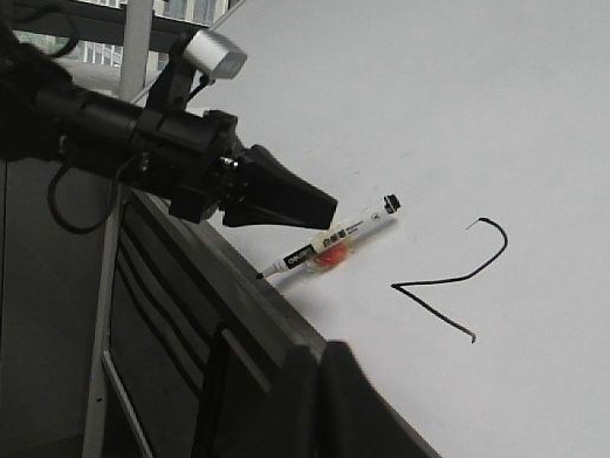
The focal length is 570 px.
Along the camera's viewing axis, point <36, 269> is 1089 mm out.
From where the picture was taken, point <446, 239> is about 430 mm away.
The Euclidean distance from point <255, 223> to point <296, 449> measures 322 mm.
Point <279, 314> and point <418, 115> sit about 228 mm from each other.
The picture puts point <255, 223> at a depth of 394 mm.
